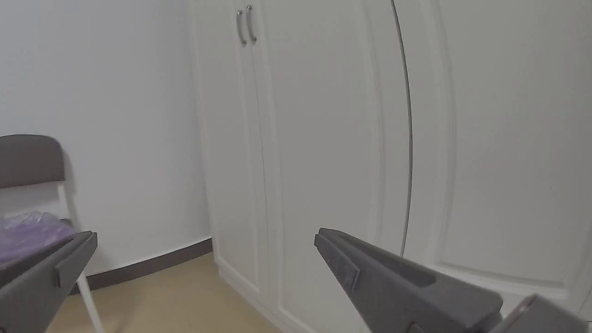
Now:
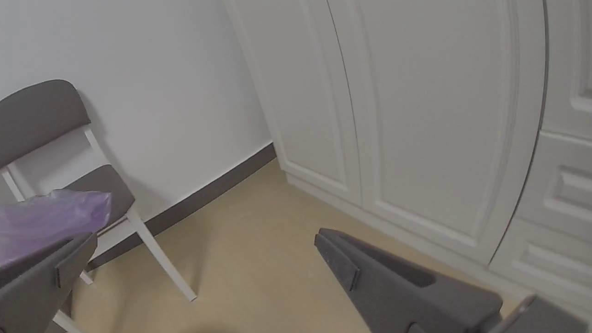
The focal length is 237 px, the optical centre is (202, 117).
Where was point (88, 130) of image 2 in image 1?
[61, 185]
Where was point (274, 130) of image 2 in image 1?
[214, 228]
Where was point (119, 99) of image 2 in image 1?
[94, 168]
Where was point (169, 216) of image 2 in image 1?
[109, 277]
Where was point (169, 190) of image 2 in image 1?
[114, 255]
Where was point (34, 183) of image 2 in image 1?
[1, 214]
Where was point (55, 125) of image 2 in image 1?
[36, 173]
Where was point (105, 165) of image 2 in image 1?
[66, 218]
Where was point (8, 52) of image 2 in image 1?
[16, 99]
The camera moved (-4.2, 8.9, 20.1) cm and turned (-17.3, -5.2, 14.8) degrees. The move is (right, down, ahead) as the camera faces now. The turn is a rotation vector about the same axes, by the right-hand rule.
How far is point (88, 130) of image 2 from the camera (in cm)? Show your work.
Match in image 1: (61, 185)
Lens distortion: too large to triangulate
Depth by eye ~ 80.5 cm
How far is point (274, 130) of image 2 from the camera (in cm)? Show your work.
Match in image 1: (214, 228)
Lens distortion: too large to triangulate
Depth by eye ~ 88.3 cm
